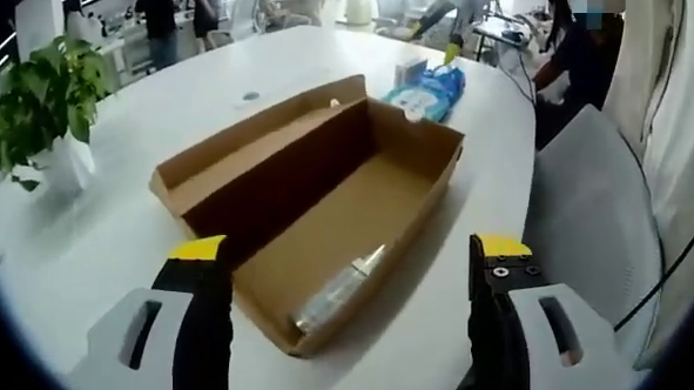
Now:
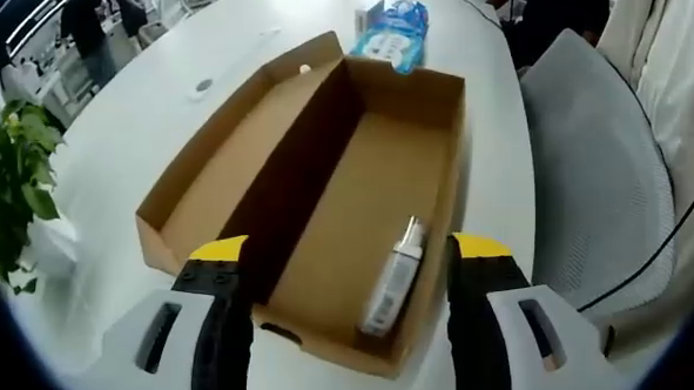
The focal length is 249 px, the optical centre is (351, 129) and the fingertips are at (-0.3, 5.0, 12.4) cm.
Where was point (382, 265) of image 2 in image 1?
[337, 274]
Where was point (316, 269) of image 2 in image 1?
[280, 261]
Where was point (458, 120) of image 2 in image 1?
[448, 170]
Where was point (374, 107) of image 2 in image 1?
[384, 150]
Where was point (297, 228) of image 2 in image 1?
[279, 227]
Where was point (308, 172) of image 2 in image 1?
[305, 183]
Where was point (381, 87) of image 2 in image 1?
[392, 131]
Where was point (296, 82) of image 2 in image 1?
[324, 112]
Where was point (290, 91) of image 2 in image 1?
[316, 117]
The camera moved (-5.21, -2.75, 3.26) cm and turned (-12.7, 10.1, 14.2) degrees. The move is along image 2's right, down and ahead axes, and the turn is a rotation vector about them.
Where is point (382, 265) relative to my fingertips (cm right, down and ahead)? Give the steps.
In image 1: (337, 274)
Lens distortion: large, but it mostly cancels out here
With the camera's turn undone = (337, 274) rotated by (12.7, -10.1, -14.2) degrees = (323, 214)
Disparity in x = 323 - 382 = -59 px
Pixels from centre = 323 - 351 = -28 px
Depth = (focal length * move right - pixels from centre * move ahead) / disparity = (249 * (-5.21) - (-28) * 3.26) / (-59) = (-1297.29 - (-91.28)) / (-59) = -1206.01 / (-59) = 20.4 cm
Right of the camera ~ 2.9 cm
Down from the camera ~ 12.5 cm
From the fingertips = (right, down, depth) - fingertips = (2.9, 12.5, 20.4) - (-0.3, 5.0, 12.4) = (3.2, 7.5, 8.0) cm
Between the fingers? no
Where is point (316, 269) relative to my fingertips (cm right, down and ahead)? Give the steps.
In image 1: (280, 261)
Lens distortion: large, but it mostly cancels out here
With the camera's turn undone = (280, 261) rotated by (12.7, -10.1, -14.2) degrees = (267, 220)
Disparity in x = 267 - 316 = -49 px
Pixels from centre = 267 - 351 = -84 px
Depth = (focal length * move right - pixels from centre * move ahead) / disparity = (249 * (-5.21) - (-84) * 3.26) / (-49) = (-1297.29 - (-273.84)) / (-49) = -1023.45 / (-49) = 20.9 cm
Right of the camera ~ -3.3 cm
Down from the camera ~ 13.3 cm
From the fingertips = (right, down, depth) - fingertips = (-3.3, 13.3, 20.9) - (-0.3, 5.0, 12.4) = (-3.0, 8.3, 8.5) cm
Between the fingers? no
